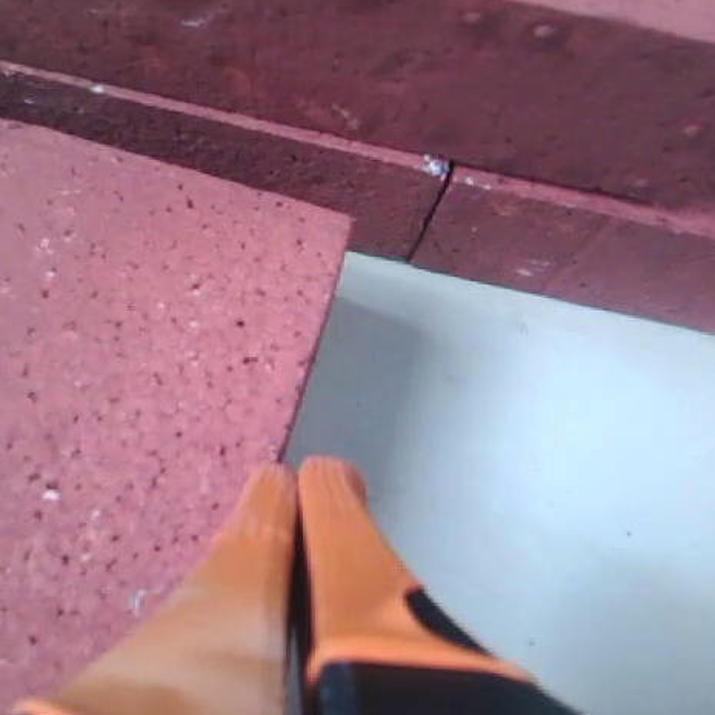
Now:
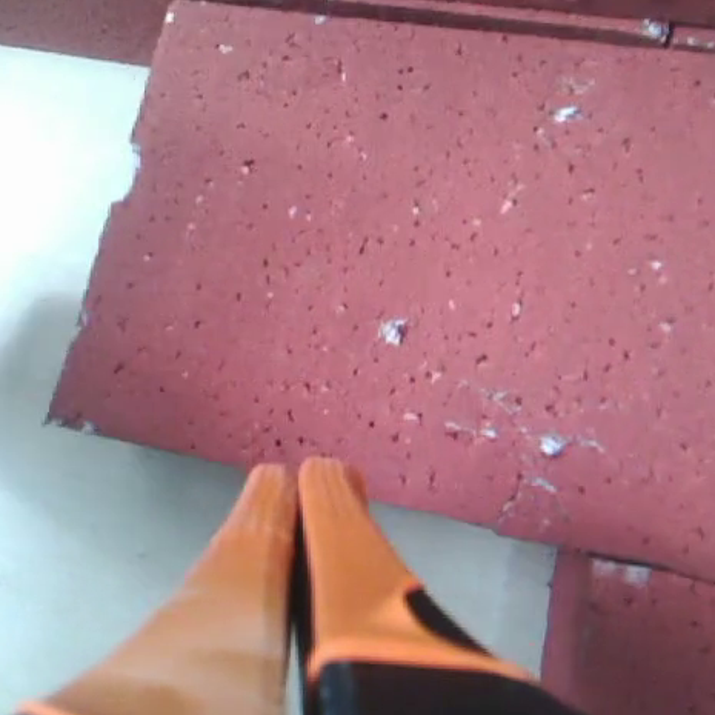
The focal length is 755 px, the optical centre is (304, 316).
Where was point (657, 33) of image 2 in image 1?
[437, 170]
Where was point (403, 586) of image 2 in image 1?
on the gripper
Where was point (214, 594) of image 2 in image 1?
on the gripper
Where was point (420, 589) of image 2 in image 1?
on the gripper
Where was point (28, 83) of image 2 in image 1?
out of view
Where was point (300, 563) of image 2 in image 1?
on the gripper
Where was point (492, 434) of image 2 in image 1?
hidden
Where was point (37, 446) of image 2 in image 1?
out of view
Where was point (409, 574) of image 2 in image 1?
on the gripper
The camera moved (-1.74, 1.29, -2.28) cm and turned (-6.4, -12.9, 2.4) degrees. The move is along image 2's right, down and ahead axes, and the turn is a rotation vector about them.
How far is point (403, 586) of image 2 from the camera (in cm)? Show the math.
In image 1: it moves with the camera, so can't triangulate
Estimated depth ≈ 8.2 cm
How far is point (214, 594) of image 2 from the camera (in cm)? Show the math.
In image 1: it moves with the camera, so can't triangulate
Estimated depth ≈ 7.9 cm
